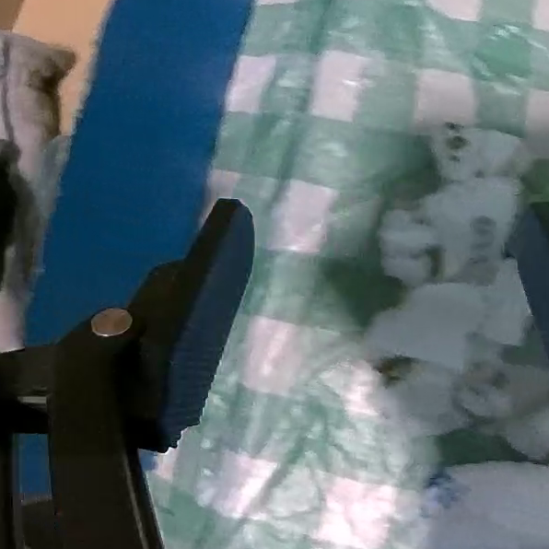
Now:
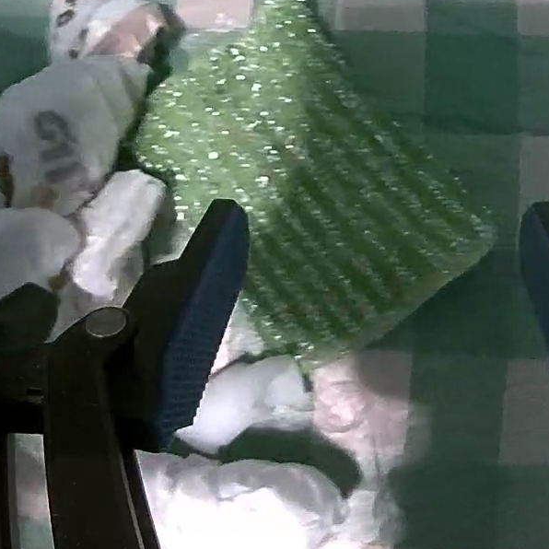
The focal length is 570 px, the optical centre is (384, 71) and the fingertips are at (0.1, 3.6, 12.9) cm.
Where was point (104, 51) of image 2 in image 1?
[505, 173]
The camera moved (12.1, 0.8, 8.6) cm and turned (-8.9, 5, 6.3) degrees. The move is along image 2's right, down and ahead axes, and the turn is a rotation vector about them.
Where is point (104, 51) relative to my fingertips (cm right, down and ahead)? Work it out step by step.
In image 1: (505, 173)
Lens distortion: too large to triangulate
Depth ~ 16.6 cm
Right of the camera ~ -8.9 cm
Down from the camera ~ -0.7 cm
From the fingertips = (right, down, depth) - fingertips = (-8.9, -0.7, 16.6) - (0.1, 3.6, 12.9) = (-9.0, -4.3, 3.7) cm
Between the fingers? no
